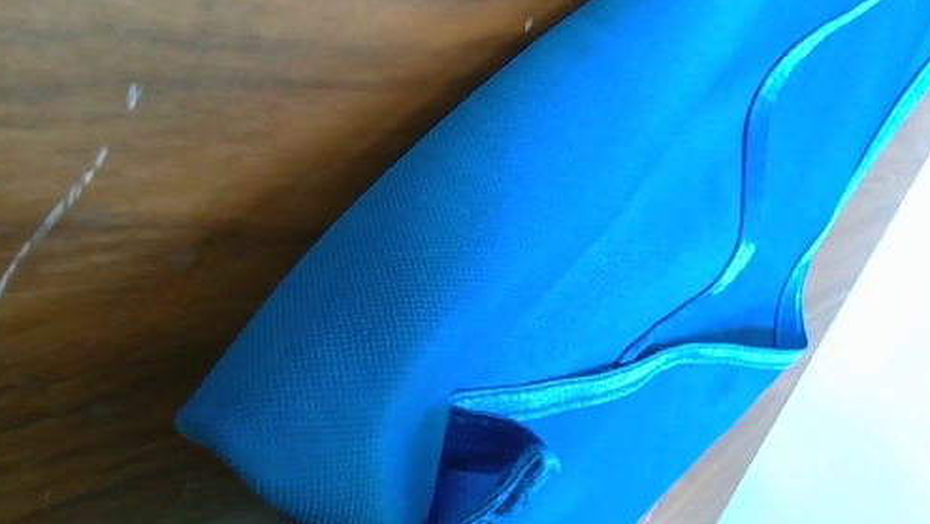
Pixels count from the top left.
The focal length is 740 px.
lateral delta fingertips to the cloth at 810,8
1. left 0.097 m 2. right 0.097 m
2
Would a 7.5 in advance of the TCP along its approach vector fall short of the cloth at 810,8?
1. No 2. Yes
1
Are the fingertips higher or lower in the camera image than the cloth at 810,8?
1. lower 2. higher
1
